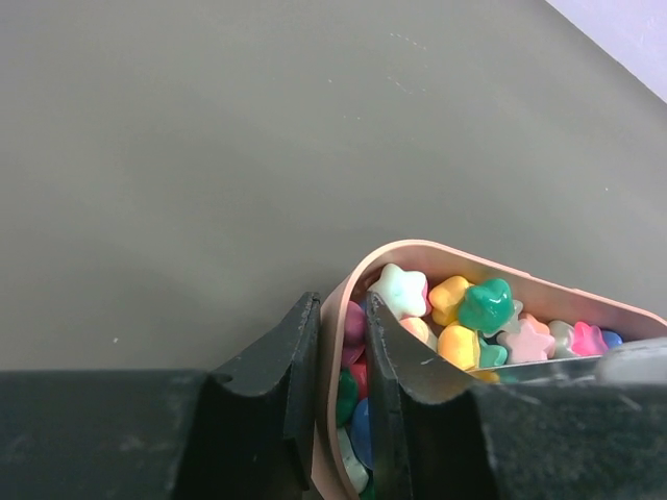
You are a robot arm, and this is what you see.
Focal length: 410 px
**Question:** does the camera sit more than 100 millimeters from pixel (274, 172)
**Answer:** Yes

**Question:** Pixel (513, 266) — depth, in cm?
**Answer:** 23.1 centimeters from the camera.

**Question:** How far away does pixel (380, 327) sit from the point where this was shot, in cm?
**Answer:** Close to 10.7 centimeters.

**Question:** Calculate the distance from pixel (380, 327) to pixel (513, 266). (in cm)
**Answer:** ~15.2 centimeters

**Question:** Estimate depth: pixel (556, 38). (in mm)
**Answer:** It's 372 millimeters away.

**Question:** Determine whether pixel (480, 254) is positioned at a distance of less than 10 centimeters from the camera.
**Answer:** No

